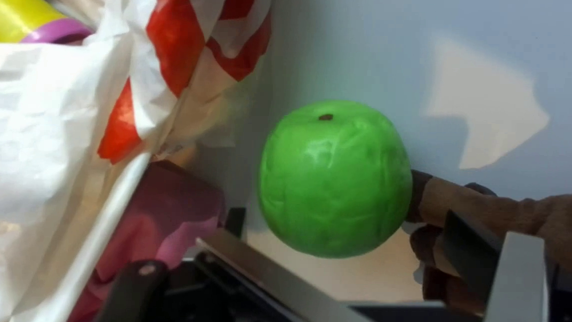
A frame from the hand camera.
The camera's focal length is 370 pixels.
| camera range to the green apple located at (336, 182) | 14.5 centimetres |
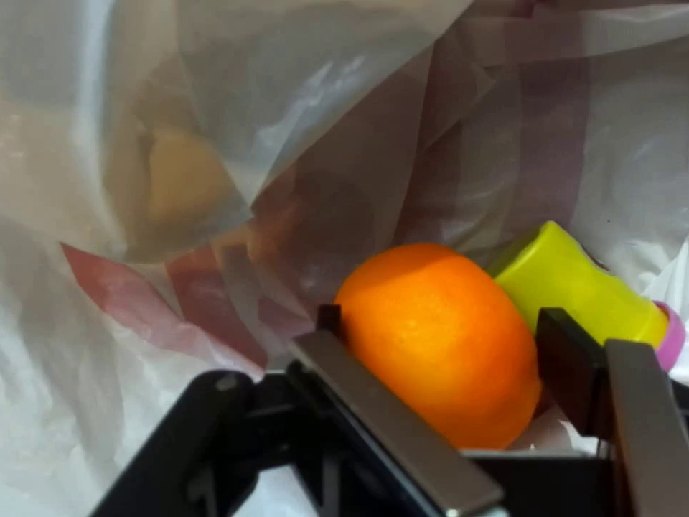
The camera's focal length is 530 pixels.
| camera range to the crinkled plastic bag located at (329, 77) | 13.3 centimetres |
